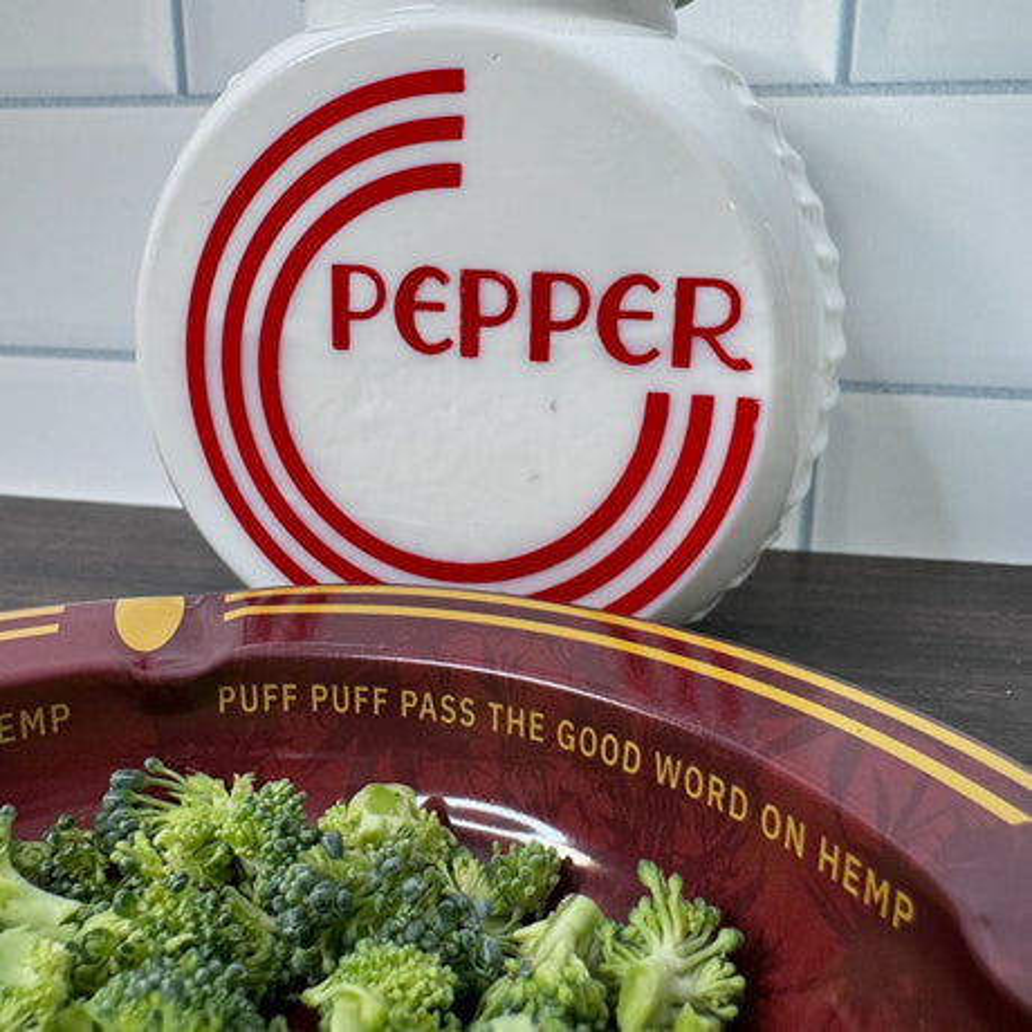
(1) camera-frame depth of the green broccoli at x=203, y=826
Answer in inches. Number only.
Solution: 6.7
